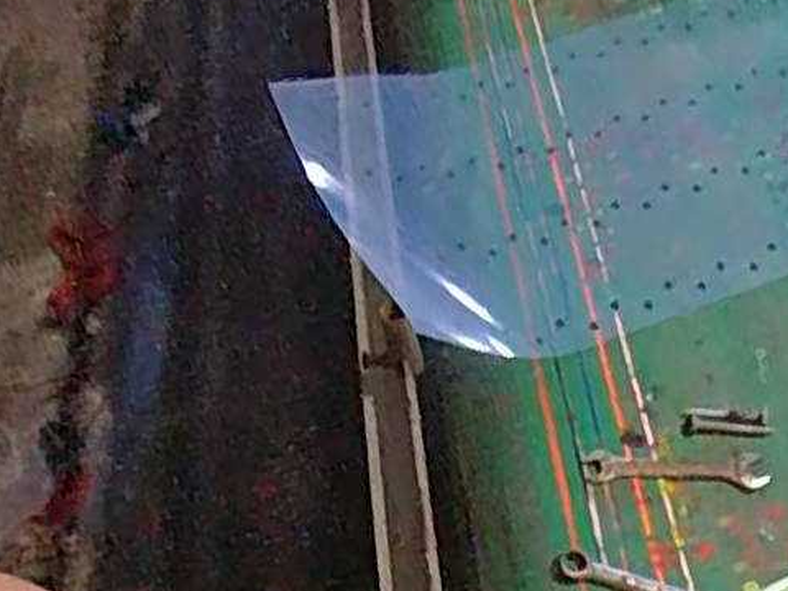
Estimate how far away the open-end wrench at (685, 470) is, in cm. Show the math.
Edges: (582, 469), (766, 472)
Actual size across the line of sight ≈ 11.9 cm
Apparent size = √((766 - 582)² + (472 - 469)²) = 184 px
Focal length ≈ 1020 px
Distance from the camera = focal length · actual size / apparent size = 1020 · 11.9 / 184 = 66.0 cm
